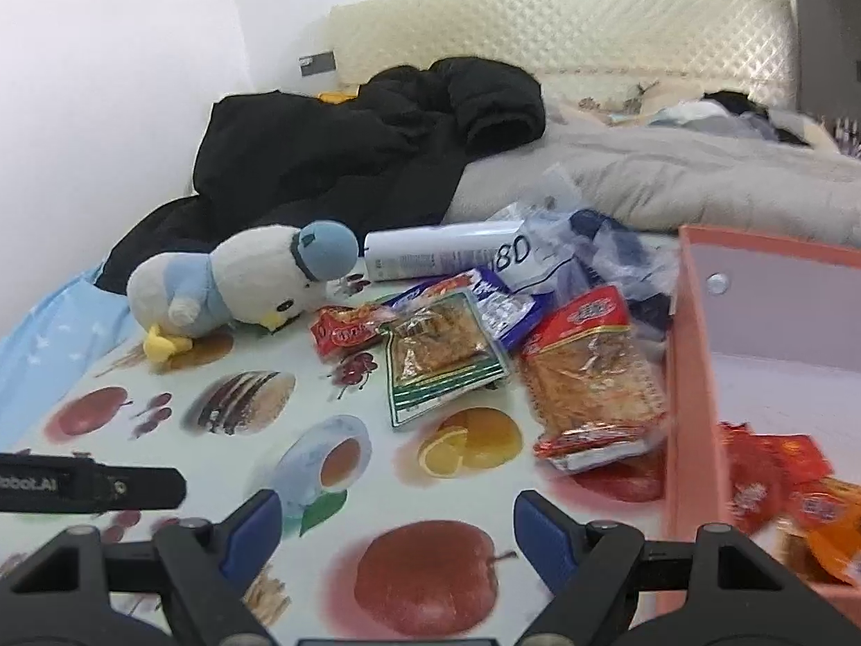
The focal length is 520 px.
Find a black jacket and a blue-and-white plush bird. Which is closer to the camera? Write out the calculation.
Black jacket: at (383, 159), depth ≈ 70.2 cm
Blue-and-white plush bird: at (268, 274), depth ≈ 49.9 cm
Depths: 49.9 < 70.2
Closer to the camera: blue-and-white plush bird
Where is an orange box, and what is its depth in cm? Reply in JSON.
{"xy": [792, 334], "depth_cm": 35.5}
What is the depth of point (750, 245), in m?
0.337
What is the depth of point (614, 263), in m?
0.422
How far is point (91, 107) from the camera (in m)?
1.202
